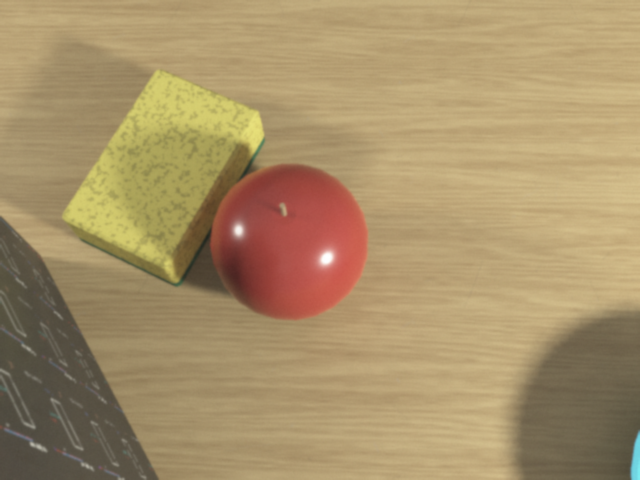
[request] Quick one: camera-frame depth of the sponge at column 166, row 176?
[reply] 47.8 cm
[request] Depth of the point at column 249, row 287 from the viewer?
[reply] 43.0 cm
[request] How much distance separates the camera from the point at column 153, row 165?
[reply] 48.1 cm
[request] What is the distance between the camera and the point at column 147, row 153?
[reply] 48.4 cm
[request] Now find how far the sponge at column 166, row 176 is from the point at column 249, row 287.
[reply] 9.1 cm
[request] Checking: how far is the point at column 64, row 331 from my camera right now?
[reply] 43.1 cm
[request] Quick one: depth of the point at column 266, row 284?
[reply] 42.4 cm
